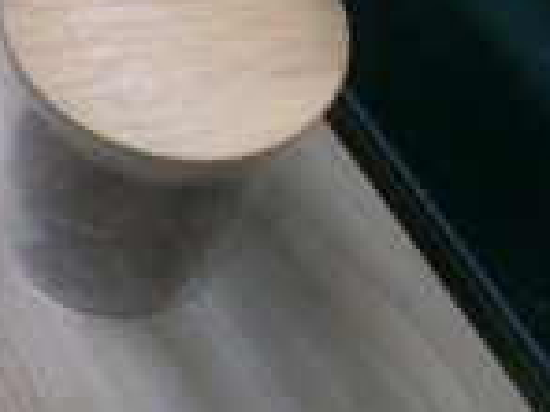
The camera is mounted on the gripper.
Camera-to-wood-lidded jar at (161, 90) range?
Answer: 14.4 cm.
Say which is nearer to the lens: the point at (343, 313) or the point at (131, 209).
Answer: The point at (131, 209).
What distance separates the point at (410, 187) from the camera?
Answer: 23.8 cm.
Is the point at (455, 64) more remote from the camera than the point at (24, 53)?
Answer: Yes.
What's the z-distance of the point at (429, 220) from the camera?
Answer: 23.6 cm.
Please verify whether the lens is less than 50 cm from the point at (217, 376).
Answer: Yes.
how far is the wood-lidded jar at (161, 90) from the point at (410, 187) in real life
Answer: 11.1 cm.
